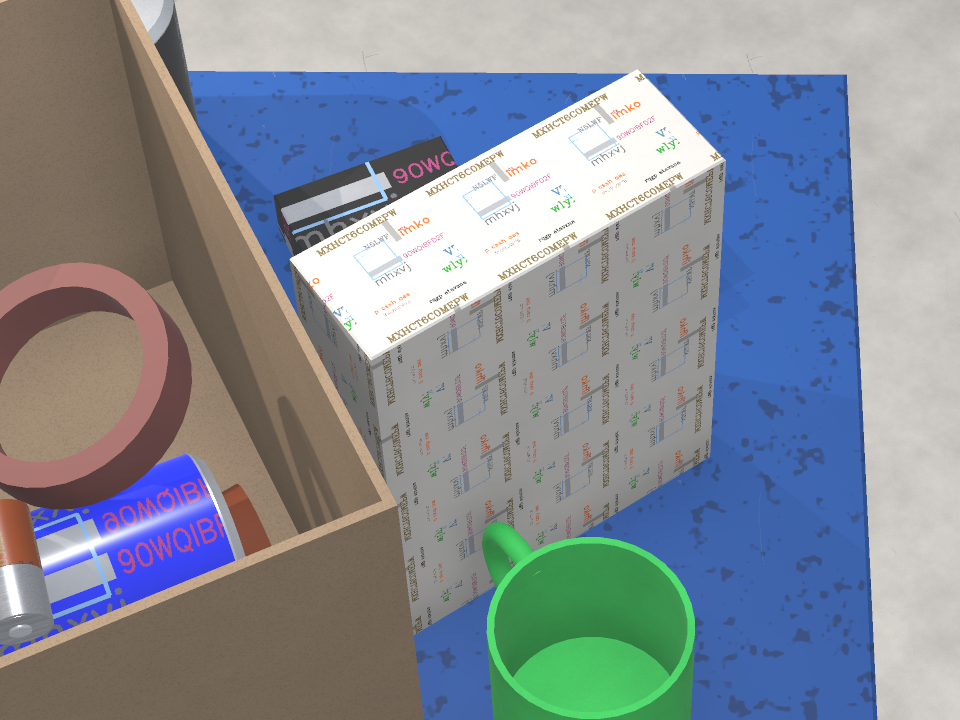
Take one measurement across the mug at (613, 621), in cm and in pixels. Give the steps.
Real size ≈ 8.3 cm
Opposite edges: (487, 621), (694, 621)
Size in the image = 694 - 487 = 207 px
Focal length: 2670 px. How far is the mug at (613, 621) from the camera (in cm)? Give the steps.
Depth = focal length × real size / size in the image = 2670 × 8.3 / 207 = 107.1 cm
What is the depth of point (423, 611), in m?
1.160
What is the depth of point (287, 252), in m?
1.297
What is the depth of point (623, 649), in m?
1.158
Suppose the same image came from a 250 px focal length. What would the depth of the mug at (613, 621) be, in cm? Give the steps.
Depth = focal length × real size / size in the image = 250 × 8.3 / 207 = 10.0 cm
